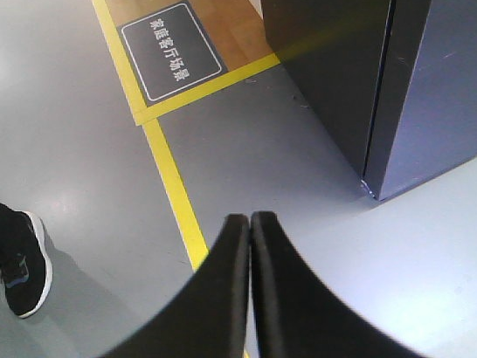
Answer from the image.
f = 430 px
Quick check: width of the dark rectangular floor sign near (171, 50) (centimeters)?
28.1
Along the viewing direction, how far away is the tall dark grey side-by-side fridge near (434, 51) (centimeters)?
65.2
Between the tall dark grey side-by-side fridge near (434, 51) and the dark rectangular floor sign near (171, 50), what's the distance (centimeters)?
104.7
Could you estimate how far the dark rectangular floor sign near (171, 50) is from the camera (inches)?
60.1
